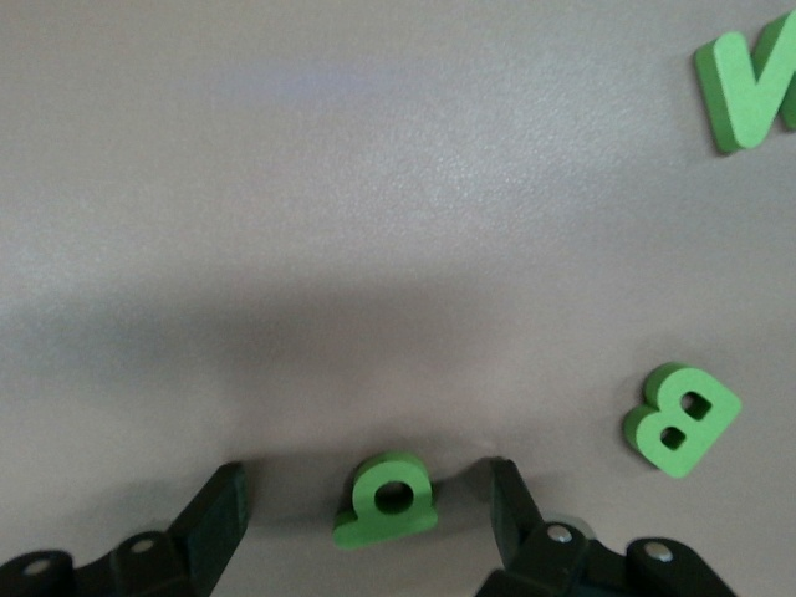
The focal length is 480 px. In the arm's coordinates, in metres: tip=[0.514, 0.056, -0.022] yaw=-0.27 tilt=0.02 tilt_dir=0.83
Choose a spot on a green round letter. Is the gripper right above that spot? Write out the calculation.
Green round letter: at (387, 498)
Spot straight below the gripper: (368, 475)
Gap right in the image ≈ 0.006 m
Gap up in the image ≈ 0.000 m
Image right, in the arm's axes = (cos(yaw), sin(yaw)) = (cos(-0.27), sin(-0.27)) = (0.964, -0.267)
Image up, in the arm's axes = (-sin(yaw), cos(yaw)) = (0.267, 0.964)
Move = gap right × image right + gap up × image up = 0.006 × (0.964, -0.267) + 0.000 × (0.267, 0.964) = (0.006, -0.002) m
New position = tip + move = (0.514, 0.056) + (0.006, -0.002) = (0.520, 0.054) m
Length of the move = √(0.006² + (-0.002)²) = 0.006 m
Lined up (within 0.02 m)? 0.006 < 0.02, so yes
